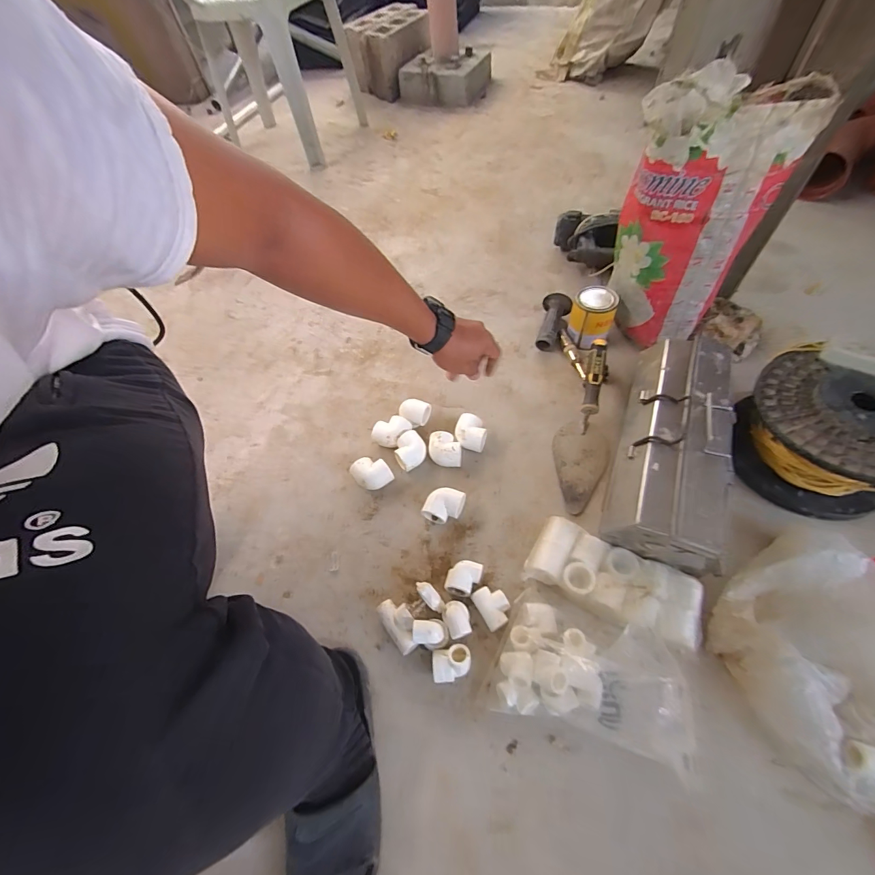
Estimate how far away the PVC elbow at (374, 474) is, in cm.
70.0
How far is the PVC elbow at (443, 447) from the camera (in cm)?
70.9
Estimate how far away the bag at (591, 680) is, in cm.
49.6
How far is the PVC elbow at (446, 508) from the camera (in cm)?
65.3
